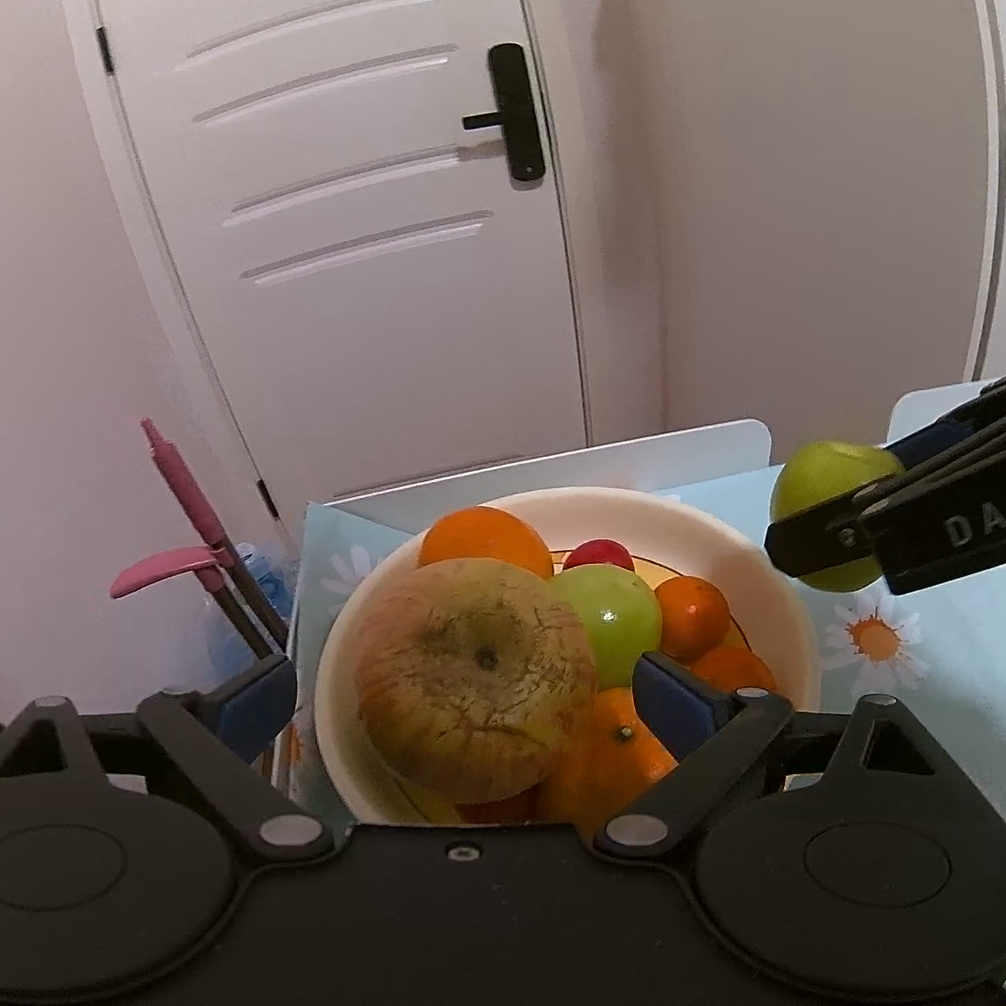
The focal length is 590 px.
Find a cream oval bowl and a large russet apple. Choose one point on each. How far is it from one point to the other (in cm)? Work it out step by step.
Cream oval bowl: at (666, 532), depth: about 27.2 cm
Large russet apple: at (473, 666), depth: about 14.8 cm
Offset across the image: about 10.1 cm
Depth offset = 27.2 - 14.8 = 12.4 cm
Total distance = sqrt(offset across the image^2 + depth offset^2) = sqrt(10.1^2 + 12.4^2) = 16.0 cm
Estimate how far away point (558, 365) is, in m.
1.204
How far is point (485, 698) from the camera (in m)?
0.143
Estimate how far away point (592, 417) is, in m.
1.296
